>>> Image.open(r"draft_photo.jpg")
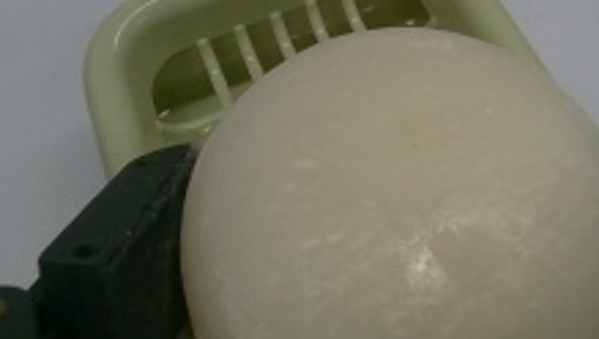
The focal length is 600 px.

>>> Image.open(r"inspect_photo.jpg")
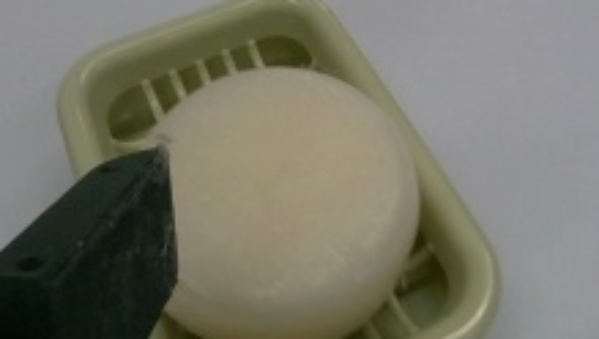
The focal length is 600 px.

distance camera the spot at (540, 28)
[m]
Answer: The depth is 0.213 m.
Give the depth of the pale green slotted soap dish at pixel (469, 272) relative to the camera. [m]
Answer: Close to 0.139 m.
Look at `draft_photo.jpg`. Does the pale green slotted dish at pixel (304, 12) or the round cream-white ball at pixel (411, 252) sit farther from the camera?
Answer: Looks like the pale green slotted dish.
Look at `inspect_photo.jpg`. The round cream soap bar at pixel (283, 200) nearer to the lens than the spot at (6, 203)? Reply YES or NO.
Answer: YES
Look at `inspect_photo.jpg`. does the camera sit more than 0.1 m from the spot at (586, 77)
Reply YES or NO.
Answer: YES
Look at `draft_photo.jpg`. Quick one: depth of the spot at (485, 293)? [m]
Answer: Roughly 0.068 m.
